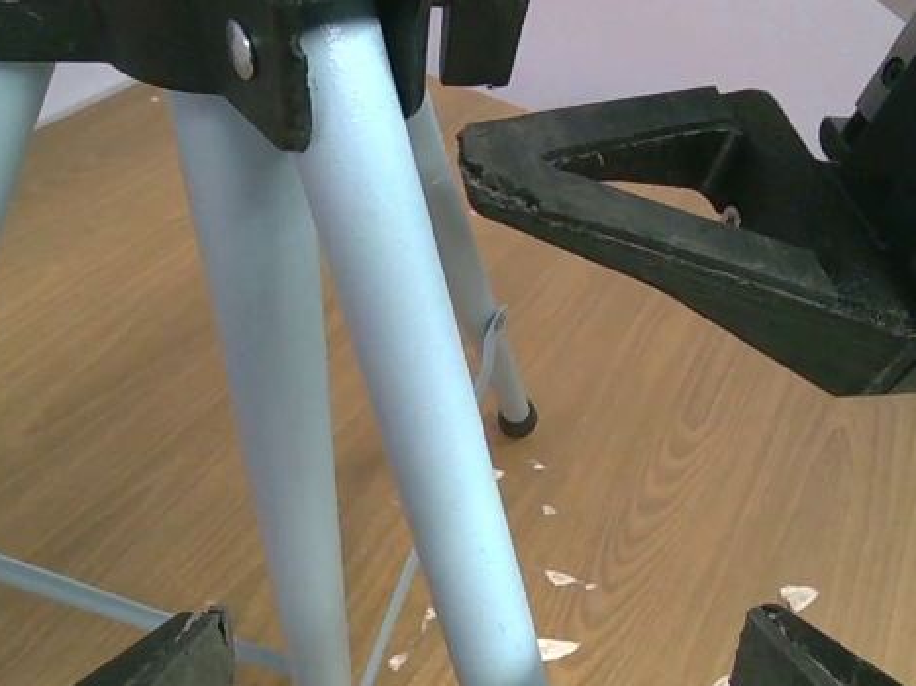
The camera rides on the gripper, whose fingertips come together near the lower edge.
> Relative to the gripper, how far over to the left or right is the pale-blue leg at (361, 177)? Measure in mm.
left 13 mm
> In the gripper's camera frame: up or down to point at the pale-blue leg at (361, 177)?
up
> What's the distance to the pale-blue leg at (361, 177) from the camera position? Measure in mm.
approximately 82 mm
